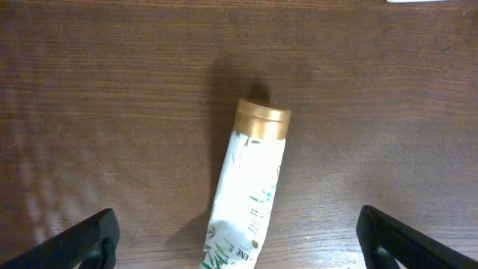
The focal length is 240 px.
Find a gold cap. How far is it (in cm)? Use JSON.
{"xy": [261, 122], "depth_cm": 19.6}
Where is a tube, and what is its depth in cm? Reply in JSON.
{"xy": [240, 219], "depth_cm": 23.3}
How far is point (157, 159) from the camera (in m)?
0.246
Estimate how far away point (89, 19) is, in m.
0.215
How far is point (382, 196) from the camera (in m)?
0.272
